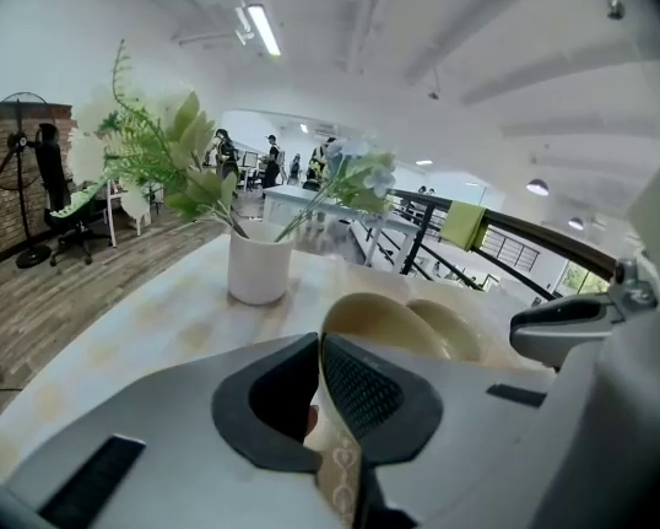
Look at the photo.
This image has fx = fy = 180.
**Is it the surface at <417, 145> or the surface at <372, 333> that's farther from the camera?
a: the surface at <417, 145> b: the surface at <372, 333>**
a

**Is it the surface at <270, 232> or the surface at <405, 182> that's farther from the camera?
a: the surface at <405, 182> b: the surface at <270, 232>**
a

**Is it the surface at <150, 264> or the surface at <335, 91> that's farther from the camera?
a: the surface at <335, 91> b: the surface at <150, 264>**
a

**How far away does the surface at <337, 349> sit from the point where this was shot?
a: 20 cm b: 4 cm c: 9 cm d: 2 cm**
c

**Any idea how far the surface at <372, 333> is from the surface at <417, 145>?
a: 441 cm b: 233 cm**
a

